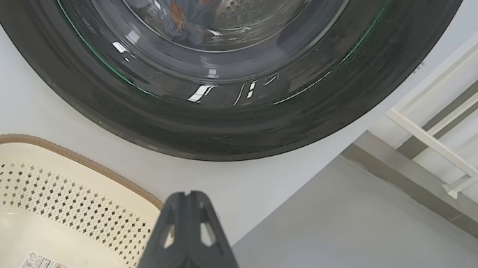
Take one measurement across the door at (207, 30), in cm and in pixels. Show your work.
True size ≈ 43.2 cm
Endpoints: (5, 30), (444, 30)
Size in pixels = 444 - 5 = 439 px
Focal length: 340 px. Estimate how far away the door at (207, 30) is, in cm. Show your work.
Depth = focal length * true size / size in pixels = 340 * 43.2 / 439 = 33.5 cm
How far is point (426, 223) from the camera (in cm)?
126.3
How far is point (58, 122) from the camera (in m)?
0.459
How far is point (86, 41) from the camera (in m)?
0.359
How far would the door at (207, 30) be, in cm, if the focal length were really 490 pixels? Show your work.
Depth = focal length * true size / size in pixels = 490 * 43.2 / 439 = 48.2 cm
